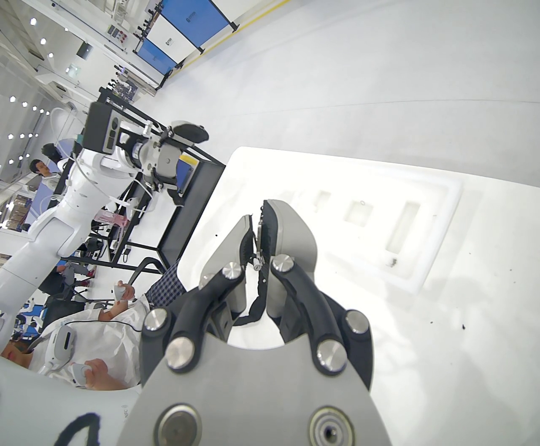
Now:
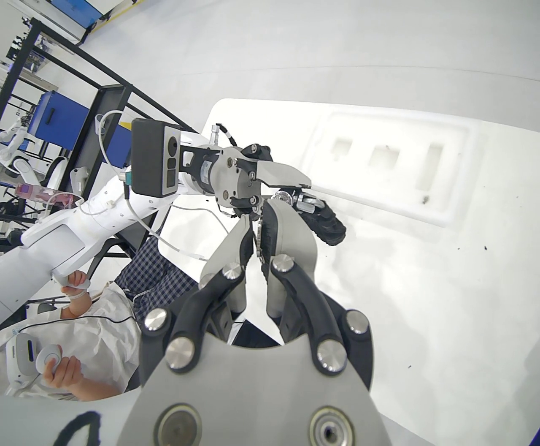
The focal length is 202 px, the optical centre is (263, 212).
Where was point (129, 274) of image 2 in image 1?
[155, 290]
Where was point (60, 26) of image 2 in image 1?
[143, 73]
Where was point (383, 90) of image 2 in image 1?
[415, 126]
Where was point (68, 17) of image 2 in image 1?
[150, 66]
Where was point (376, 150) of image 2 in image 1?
[355, 205]
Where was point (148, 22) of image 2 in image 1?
[211, 70]
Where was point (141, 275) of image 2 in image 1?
[164, 292]
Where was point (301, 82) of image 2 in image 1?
[331, 121]
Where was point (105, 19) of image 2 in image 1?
[179, 67]
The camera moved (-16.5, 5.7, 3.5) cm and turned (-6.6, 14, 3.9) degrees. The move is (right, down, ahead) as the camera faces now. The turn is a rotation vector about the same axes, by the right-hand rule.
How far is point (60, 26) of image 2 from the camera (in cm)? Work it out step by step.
In image 1: (143, 73)
Lens distortion: too large to triangulate
Depth ≈ 359.6 cm
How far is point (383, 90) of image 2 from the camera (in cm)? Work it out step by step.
In image 1: (415, 126)
Lens distortion: too large to triangulate
Depth ≈ 106.0 cm
